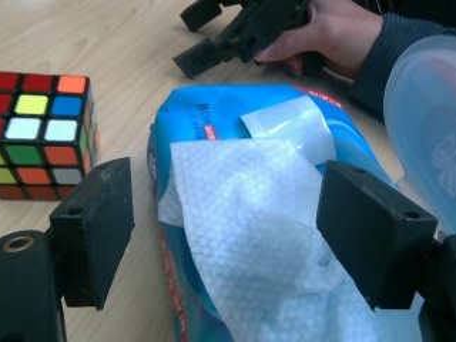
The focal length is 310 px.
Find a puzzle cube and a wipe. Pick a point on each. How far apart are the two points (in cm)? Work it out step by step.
Puzzle cube: at (29, 138), depth ≈ 15.5 cm
Wipe: at (241, 195), depth ≈ 12.5 cm
Difference across the image ≈ 10.6 cm
Depth difference = 15.5 − 12.5 = 3.0 cm
Total distance = √(difference across the image² + depth difference²) = √(10.6² + 3.0²) = 11.0 cm
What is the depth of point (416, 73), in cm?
12.5
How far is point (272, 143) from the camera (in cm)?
13.8
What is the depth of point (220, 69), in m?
0.309
